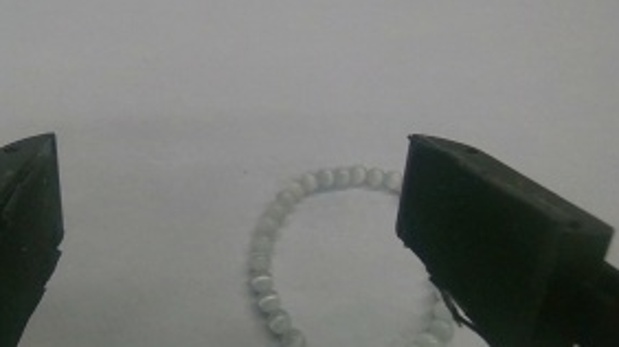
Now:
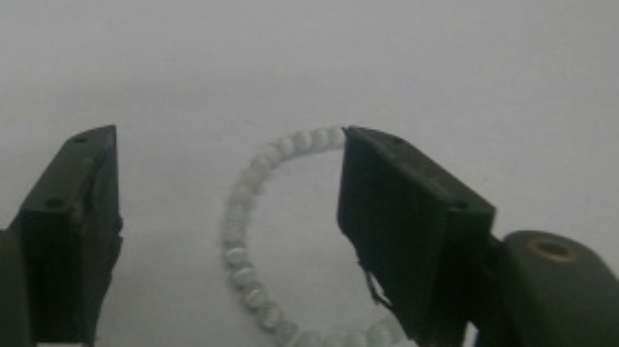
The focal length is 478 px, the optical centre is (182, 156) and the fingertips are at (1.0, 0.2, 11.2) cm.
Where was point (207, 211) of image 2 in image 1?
[234, 241]
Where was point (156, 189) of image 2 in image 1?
[186, 218]
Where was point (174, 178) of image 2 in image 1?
[203, 208]
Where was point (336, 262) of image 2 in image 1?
[359, 293]
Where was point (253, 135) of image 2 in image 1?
[278, 170]
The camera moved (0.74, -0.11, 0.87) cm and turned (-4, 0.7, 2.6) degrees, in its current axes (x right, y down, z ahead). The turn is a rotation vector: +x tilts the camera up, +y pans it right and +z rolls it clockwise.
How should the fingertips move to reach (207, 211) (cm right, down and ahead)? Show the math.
In image 1: (234, 241)
Lens distortion: small
With the camera's turn undone = (234, 241) rotated by (4, -0.7, -2.6) degrees = (231, 205)
Disparity in x = 231 - 207 = 24 px
Pixels from centre = 231 - 182 = 49 px
Depth = (focal length * move right - pixels from centre * move ahead) / disparity = (478 * 0.74 - 49 * 0.87) / 24 = (353.72 - 42.63) / 24 = 311.09 / 24 = 13.0 cm
Right of the camera = (x - centre x) * depth / focal length = (207 - 182) * 13.0 / 478 = 0.7 cm
Down from the camera = (y - centre y) * depth / focal length = (211 - 156) * 13.0 / 478 = 1.5 cm
Offset = (right, down, depth) - fingertips = (0.7, 1.5, 13.0) - (1.0, 0.2, 11.2) = (-0.3, 1.3, 1.8) cm
Would closing now pinch that exact spot? no
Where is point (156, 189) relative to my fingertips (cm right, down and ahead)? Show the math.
In image 1: (186, 218)
Lens distortion: small
With the camera's turn undone = (186, 218) rotated by (4, -0.7, -2.6) degrees = (182, 184)
Disparity in x = 182 - 156 = 26 px
Pixels from centre = 182 - 182 = 0 px
Depth = (focal length * move right - pixels from centre * move ahead) / disparity = (478 * 0.74 - 0 * 0.87) / 26 = (353.72 - 0) / 26 = 353.72 / 26 = 13.6 cm
Right of the camera = (x - centre x) * depth / focal length = (156 - 182) * 13.6 / 478 = -0.7 cm
Down from the camera = (y - centre y) * depth / focal length = (189 - 156) * 13.6 / 478 = 0.9 cm
Offset = (right, down, depth) - fingertips = (-0.7, 0.9, 13.6) - (1.0, 0.2, 11.2) = (-1.7, 0.7, 2.4) cm
Would closing now pinch that exact spot? no
